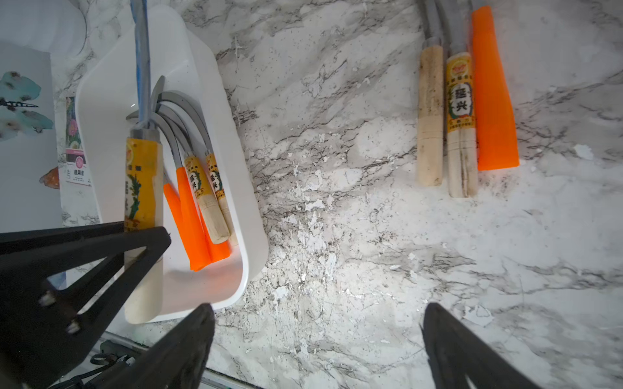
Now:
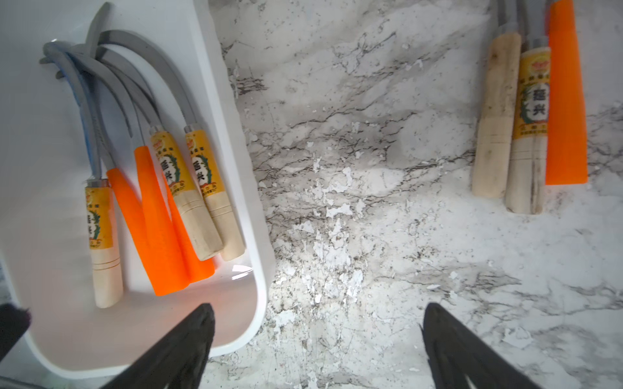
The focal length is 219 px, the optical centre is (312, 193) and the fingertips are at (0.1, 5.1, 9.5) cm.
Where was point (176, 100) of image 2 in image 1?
[200, 133]
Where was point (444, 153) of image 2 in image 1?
[393, 151]
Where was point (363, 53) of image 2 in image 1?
[323, 79]
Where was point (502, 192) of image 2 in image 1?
[436, 180]
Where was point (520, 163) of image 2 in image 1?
[451, 153]
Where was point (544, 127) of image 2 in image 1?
[468, 120]
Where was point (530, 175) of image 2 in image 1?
[459, 163]
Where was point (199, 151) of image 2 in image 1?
[213, 168]
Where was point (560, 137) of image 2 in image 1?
[487, 127]
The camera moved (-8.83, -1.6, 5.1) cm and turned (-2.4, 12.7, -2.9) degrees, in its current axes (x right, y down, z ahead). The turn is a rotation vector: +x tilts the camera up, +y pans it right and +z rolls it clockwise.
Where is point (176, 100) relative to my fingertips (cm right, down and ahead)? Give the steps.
Match in image 1: (200, 133)
Lens distortion: small
Without the rotation = (200, 133) rotated by (2.4, -12.7, 2.9) degrees = (132, 105)
Disparity in x = 132 - 176 = -44 px
Pixels from centre = 132 - 312 = -180 px
Depth = (focal length * move right - pixels from centre * move ahead) / disparity = (219 * (-8.83) - (-180) * 5.1) / (-44) = (-1933.77 - (-918)) / (-44) = -1015.77 / (-44) = 23.1 cm
Right of the camera: about -14.5 cm
Down from the camera: about -9.1 cm
Offset = (right, down, depth) - fingertips = (-14.5, -9.1, 23.1) - (0.1, 5.1, 9.5) = (-14.6, -14.2, 13.6) cm
Between the fingers? no
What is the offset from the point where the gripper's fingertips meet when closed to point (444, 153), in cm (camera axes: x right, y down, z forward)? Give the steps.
Match in image 1: (393, 151)
Lens distortion: small
Without the rotation = (393, 151) rotated by (2.4, -12.7, 2.9) degrees = (344, 147)
Disparity in x = 344 - 444 = -100 px
Pixels from centre = 344 - 312 = 32 px
Depth = (focal length * move right - pixels from centre * move ahead) / disparity = (219 * (-8.83) - 32 * 5.1) / (-100) = (-1933.77 - 163.2) / (-100) = -2096.97 / (-100) = 21.0 cm
Right of the camera: about 12.7 cm
Down from the camera: about -3.5 cm
Offset = (right, down, depth) - fingertips = (12.7, -3.5, 21.0) - (0.1, 5.1, 9.5) = (12.6, -8.6, 11.5) cm
Between the fingers? no
